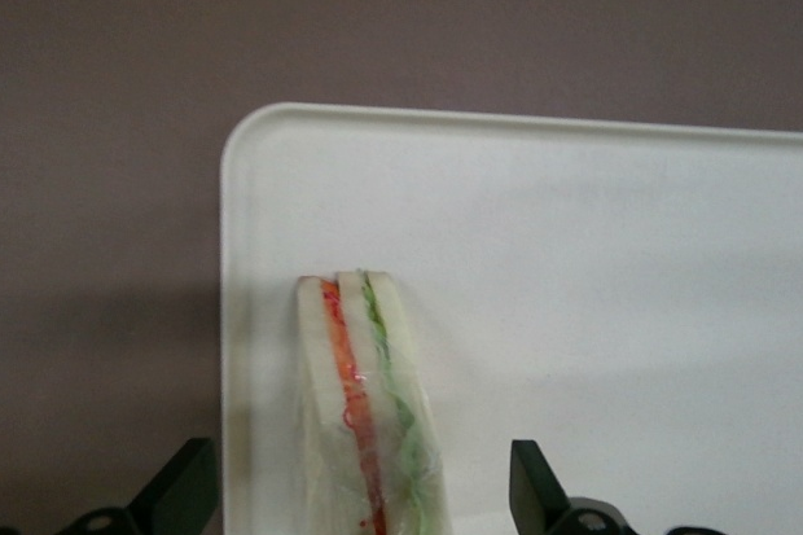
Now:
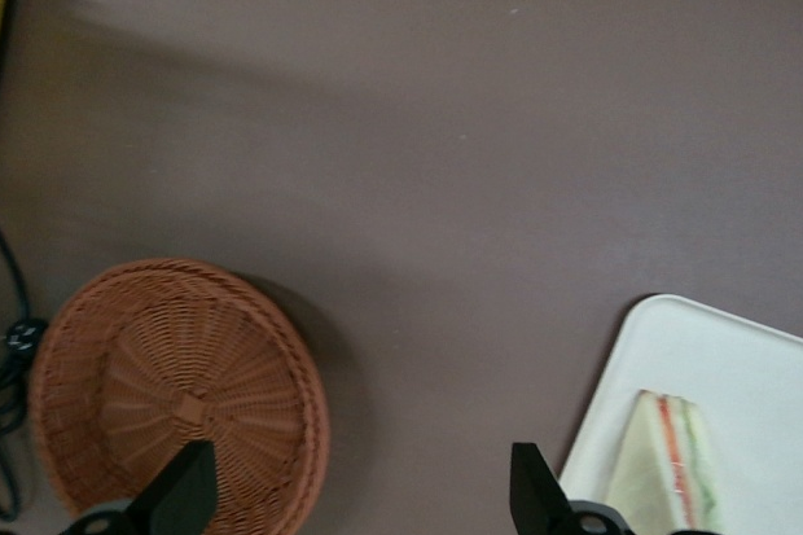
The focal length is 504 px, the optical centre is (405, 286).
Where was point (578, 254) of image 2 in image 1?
[112, 81]
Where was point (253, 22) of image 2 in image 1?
out of view
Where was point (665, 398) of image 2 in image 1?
[335, 278]
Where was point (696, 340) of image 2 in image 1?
[350, 169]
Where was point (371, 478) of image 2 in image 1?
out of view
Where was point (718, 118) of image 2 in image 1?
out of view
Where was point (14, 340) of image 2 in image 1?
out of view
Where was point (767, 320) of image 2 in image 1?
[443, 105]
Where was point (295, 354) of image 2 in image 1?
out of view
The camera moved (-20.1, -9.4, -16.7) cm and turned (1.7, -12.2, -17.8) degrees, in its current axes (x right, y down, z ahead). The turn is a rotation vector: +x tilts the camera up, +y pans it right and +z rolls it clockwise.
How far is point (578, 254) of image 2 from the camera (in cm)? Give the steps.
In image 1: (112, 81)
Lens distortion: small
With the camera's turn undone = (112, 81) rotated by (-1.7, 12.2, 17.8) degrees = (308, 57)
Parallax in x = 308 − 578 = -270 px
Pixels from centre = 308 − 405 = -97 px
Depth = (focal length × move right − pixels from centre × move ahead) / parallax = (504 × (-20.1) − (-97) × (-16.7)) / (-270) = (-10130.4 − 1619.9) / (-270) = -11750.3 / (-270) = 43.5 cm
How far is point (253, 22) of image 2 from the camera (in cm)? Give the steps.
In image 1: out of view, so can't triangulate
Depth by eye ≈ 46.4 cm
